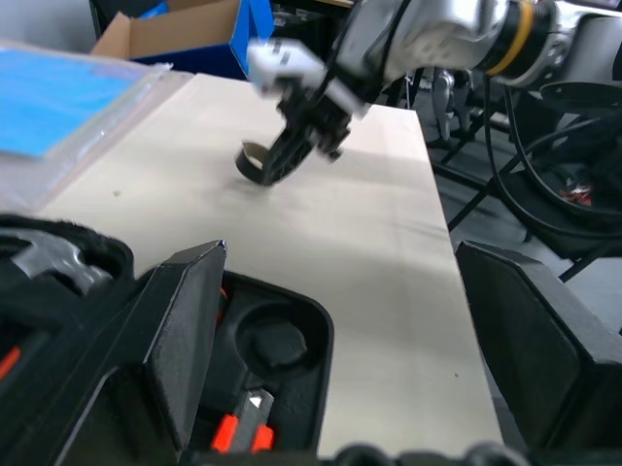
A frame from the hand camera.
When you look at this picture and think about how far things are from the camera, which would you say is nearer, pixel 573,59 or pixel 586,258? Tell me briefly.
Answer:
Pixel 573,59 is in front.
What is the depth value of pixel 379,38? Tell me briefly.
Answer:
Pixel 379,38 sits about 26.3 cm away.
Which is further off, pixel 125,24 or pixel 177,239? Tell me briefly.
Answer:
Pixel 125,24 is farther.
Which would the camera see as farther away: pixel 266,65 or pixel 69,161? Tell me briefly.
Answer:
Pixel 69,161, by depth.
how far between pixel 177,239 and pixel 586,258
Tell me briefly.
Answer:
Close to 121.7 cm.
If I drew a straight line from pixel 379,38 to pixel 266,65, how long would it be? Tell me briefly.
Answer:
Somewhere around 8.6 cm.
